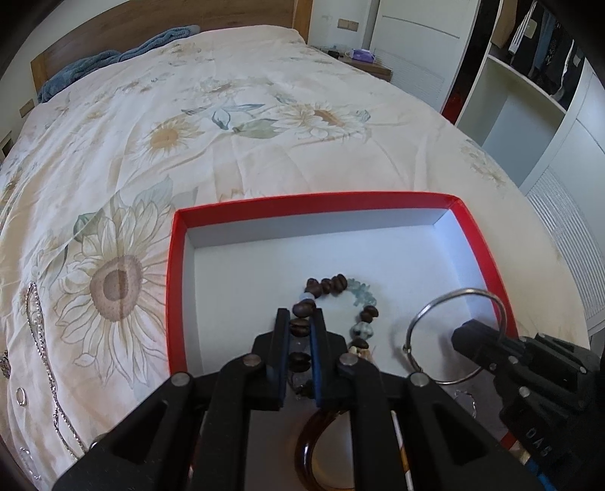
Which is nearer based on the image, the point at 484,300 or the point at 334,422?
the point at 334,422

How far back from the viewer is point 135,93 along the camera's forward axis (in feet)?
1.099

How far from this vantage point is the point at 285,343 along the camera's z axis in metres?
0.093

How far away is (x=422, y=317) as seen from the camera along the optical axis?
0.448 ft

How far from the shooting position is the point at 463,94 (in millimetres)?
801

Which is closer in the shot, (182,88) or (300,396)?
(300,396)

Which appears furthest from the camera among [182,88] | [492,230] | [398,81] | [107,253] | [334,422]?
[398,81]

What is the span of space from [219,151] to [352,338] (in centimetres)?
20.4

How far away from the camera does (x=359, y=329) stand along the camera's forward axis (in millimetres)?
126

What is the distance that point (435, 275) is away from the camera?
158 millimetres

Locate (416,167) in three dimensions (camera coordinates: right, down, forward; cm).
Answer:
(12.3, -9.2, 21.1)

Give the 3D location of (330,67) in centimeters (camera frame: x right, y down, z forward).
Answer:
(8.9, -53.4, 49.7)

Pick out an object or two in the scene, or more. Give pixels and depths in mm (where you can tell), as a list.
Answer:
- red box [172, 286]: 95 mm
- silver chain [41, 355]
- beaded bracelet [340, 302]
- floral bedspread [226, 125]: 239 mm

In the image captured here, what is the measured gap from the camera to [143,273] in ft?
0.430

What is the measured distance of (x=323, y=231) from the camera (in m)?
0.155

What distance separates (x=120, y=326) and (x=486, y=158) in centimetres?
49.6

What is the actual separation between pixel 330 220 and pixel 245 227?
0.175ft

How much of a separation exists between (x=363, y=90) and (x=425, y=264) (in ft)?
1.308
